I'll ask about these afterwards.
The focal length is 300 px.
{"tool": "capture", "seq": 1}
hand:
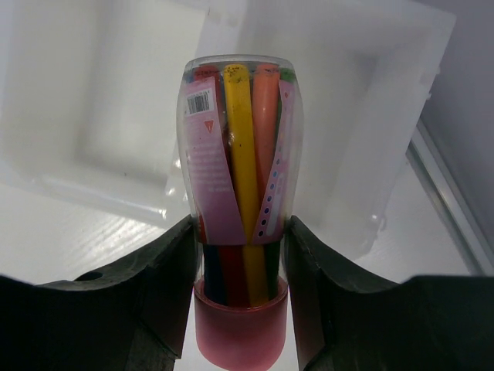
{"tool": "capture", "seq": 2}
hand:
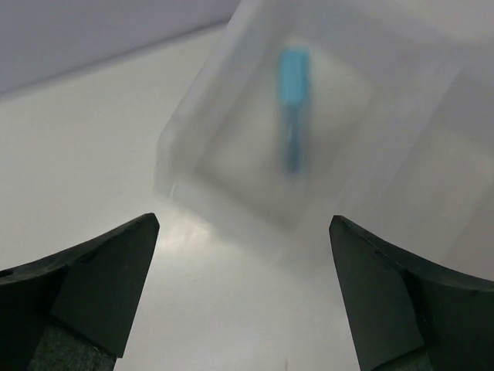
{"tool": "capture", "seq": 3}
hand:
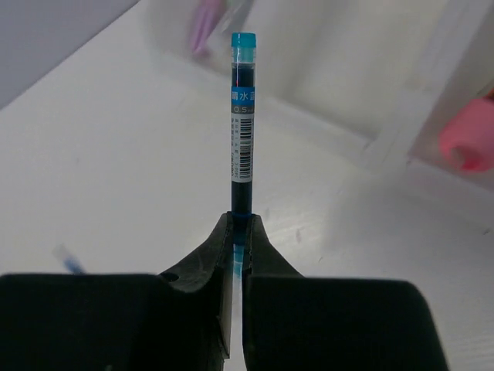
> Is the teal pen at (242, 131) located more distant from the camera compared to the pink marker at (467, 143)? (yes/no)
no
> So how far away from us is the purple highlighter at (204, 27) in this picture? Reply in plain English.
Maybe 12.1 in.
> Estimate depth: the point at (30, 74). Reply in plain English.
Roughly 16.7 in from the viewpoint.
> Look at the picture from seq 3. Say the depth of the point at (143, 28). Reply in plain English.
Roughly 14.7 in.
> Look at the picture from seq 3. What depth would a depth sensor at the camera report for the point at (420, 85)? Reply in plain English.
Somewhere near 9.5 in.
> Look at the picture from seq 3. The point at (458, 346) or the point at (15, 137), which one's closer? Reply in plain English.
The point at (458, 346) is in front.
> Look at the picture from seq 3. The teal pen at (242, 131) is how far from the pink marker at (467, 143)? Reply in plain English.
Roughly 6.4 in.
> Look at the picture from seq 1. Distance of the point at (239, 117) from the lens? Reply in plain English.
4.1 in from the camera.
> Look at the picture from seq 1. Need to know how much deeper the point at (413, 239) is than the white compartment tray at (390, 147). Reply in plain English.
Looks like 3.1 in.
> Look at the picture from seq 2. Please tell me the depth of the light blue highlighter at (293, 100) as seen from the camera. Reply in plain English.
Maybe 9.8 in.
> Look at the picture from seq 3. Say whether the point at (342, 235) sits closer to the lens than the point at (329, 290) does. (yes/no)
no
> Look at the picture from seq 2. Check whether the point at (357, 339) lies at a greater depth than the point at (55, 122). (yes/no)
no
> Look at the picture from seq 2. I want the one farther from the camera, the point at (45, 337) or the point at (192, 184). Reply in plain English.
It would be the point at (192, 184).
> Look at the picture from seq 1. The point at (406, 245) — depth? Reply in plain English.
Looks like 10.5 in.
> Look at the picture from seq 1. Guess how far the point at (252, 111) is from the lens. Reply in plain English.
Around 4.1 in.
